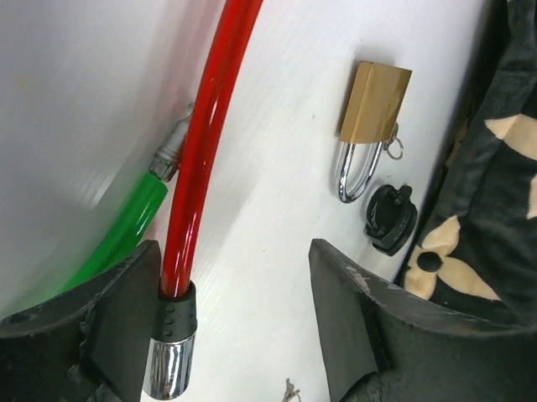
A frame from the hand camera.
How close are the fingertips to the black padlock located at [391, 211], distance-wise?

239 mm

